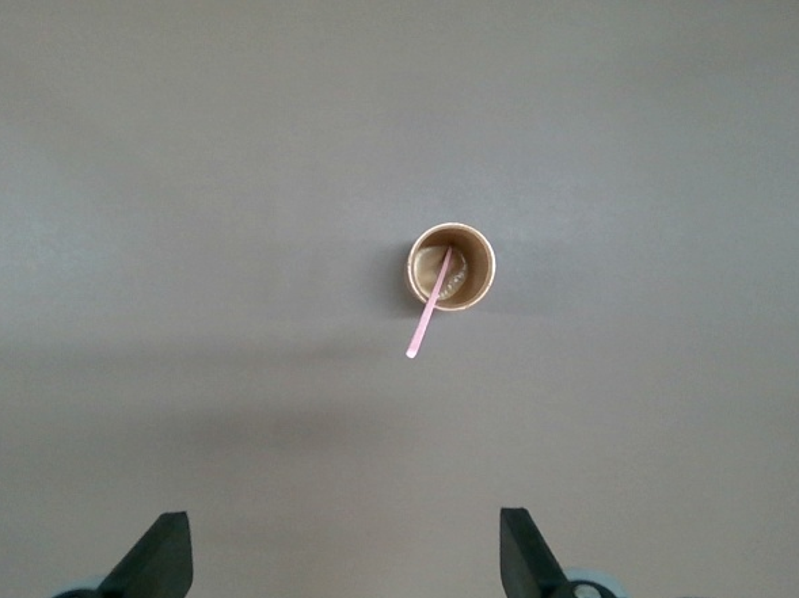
the pink chopstick from gripper fingertips: 38.5 cm
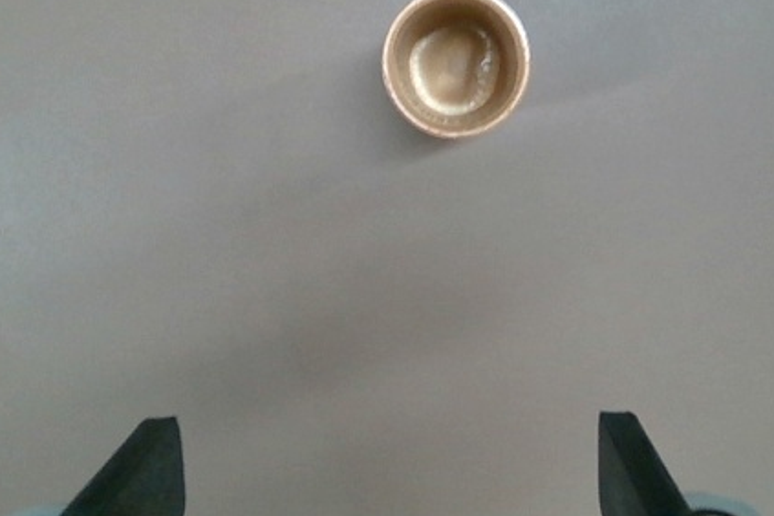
the orange-brown cup from gripper fingertips: 36.2 cm
